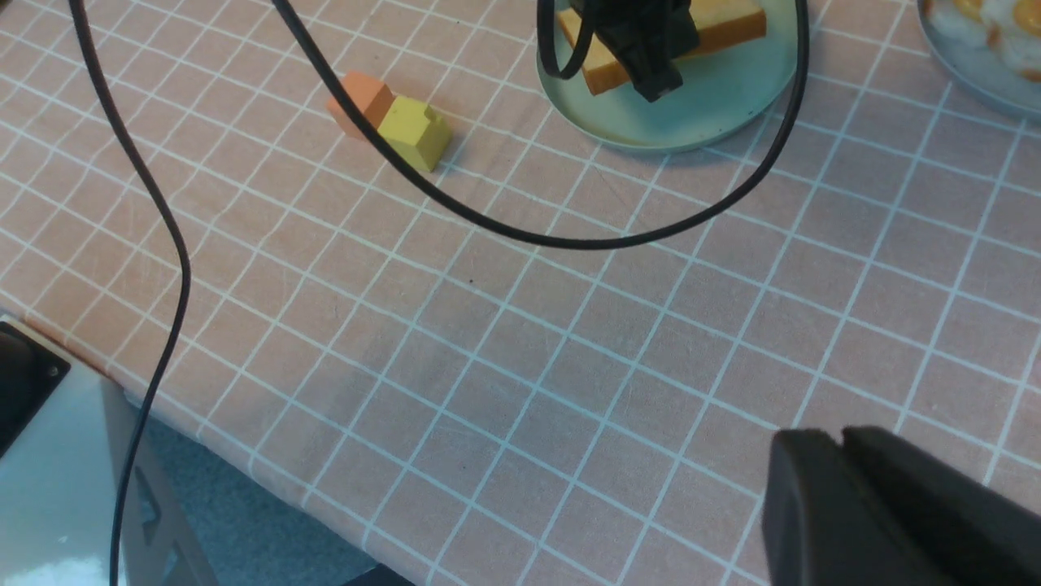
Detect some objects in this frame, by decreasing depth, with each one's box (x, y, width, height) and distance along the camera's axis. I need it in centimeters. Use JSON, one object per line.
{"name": "orange block", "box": [326, 71, 68, 67], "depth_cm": 53.3}
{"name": "yellow block", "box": [378, 96, 73, 76], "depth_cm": 51.5}
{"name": "light green plate", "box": [538, 0, 259, 152], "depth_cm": 50.8}
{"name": "light blue plate", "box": [918, 0, 123, 122], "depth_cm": 47.0}

